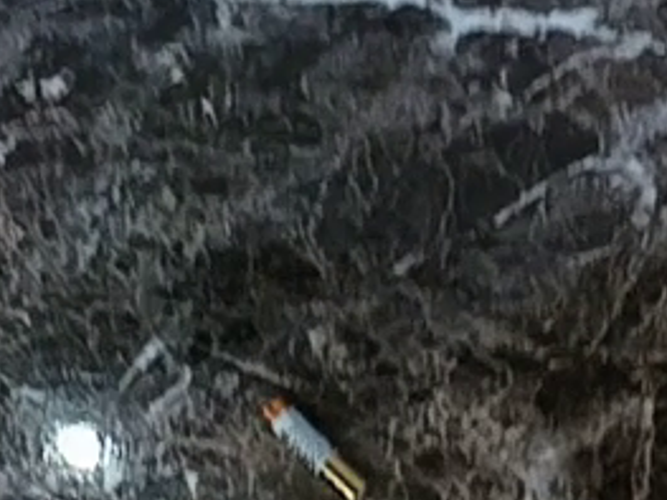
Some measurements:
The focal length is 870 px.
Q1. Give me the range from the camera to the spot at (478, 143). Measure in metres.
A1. 0.311 metres

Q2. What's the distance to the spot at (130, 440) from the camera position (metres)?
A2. 0.305 metres

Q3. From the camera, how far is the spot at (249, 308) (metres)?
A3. 0.311 metres

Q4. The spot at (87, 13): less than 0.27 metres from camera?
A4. No

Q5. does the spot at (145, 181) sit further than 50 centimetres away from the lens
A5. No

